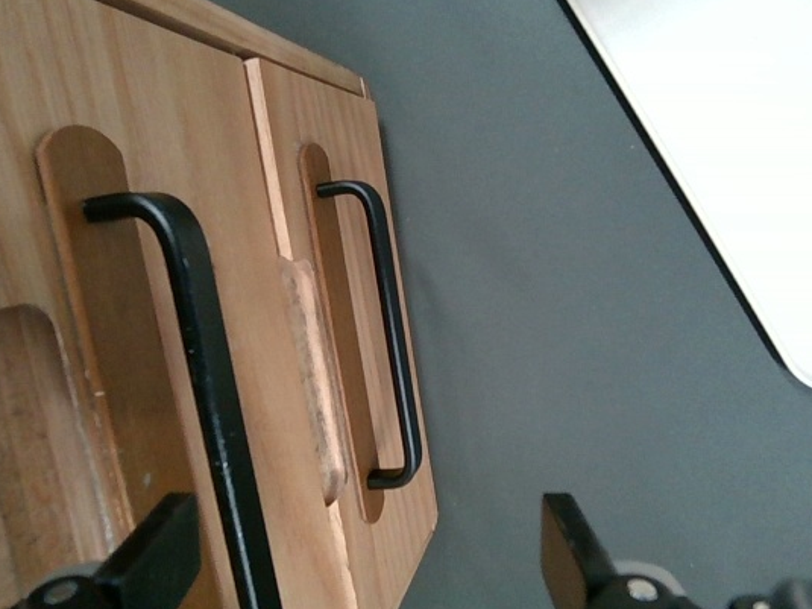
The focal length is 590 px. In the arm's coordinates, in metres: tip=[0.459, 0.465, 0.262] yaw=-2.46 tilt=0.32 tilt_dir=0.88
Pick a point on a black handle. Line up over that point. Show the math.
Black handle: pixel (381, 477)
Spot straight below the gripper: (510, 303)
Error right in the image ≈ -0.051 m
Error up in the image ≈ -0.074 m
Image right, in the arm's axes = (cos(yaw), sin(yaw)) = (cos(-2.46), sin(-2.46)) = (-0.777, -0.630)
Image up, in the arm's axes = (-sin(yaw), cos(yaw)) = (0.630, -0.777)
Move = error right × image right + error up × image up = -0.051 × (-0.777, -0.630) + (-0.074) × (0.630, -0.777) = (-0.007, 0.090) m
Target = tip + move = (0.459, 0.465) + (-0.007, 0.090) = (0.452, 0.555) m
Length of the move = √((-0.007)² + 0.090²) = 0.090 m
Lined up to begin with (within 0.02 m)? 0.090 ≥ 0.02, so no
